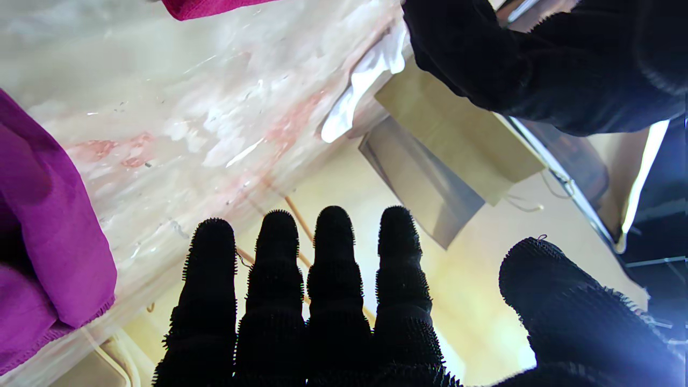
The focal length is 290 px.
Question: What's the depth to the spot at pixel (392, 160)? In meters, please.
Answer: 0.813 metres

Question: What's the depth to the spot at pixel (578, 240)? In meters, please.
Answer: 1.015 metres

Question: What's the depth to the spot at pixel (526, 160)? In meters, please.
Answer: 0.451 metres

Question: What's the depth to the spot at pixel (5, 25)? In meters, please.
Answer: 0.079 metres

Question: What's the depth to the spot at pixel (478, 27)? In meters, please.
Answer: 0.097 metres

